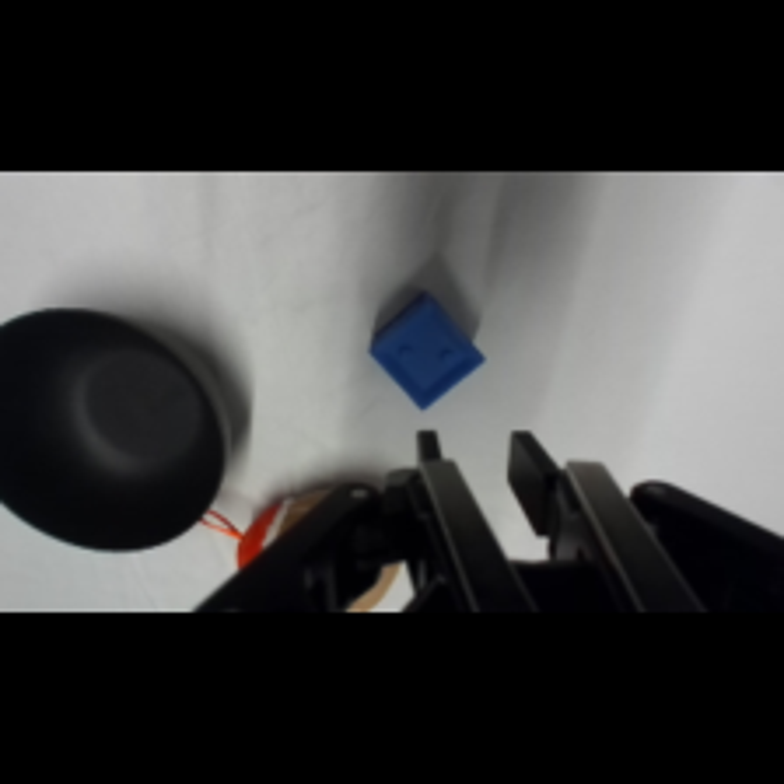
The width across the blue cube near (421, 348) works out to 2 inches.
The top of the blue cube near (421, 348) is 2 inches above the table.
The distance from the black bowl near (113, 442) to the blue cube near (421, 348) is 10 inches.
